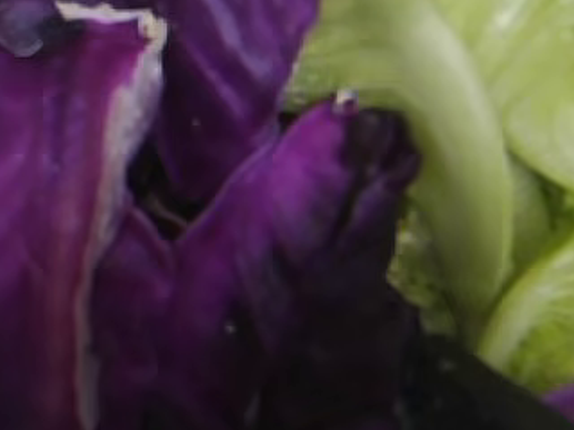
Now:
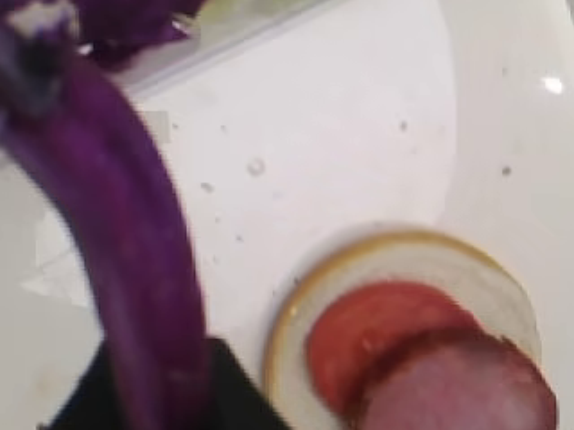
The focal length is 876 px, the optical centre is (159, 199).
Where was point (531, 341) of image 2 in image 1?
out of view
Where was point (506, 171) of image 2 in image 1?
out of view
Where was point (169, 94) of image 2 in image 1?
out of view
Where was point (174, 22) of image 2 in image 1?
out of view
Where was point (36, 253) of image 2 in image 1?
out of view
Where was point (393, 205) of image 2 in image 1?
out of view
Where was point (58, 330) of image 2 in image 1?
out of view
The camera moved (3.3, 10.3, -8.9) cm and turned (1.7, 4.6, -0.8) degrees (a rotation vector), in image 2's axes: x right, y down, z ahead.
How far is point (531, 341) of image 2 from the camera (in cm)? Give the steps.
Match in image 1: out of view, so can't triangulate
Depth by eye ≈ 29.4 cm
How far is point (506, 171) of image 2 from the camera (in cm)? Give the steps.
Match in image 1: out of view, so can't triangulate
Depth by eye ≈ 29.6 cm
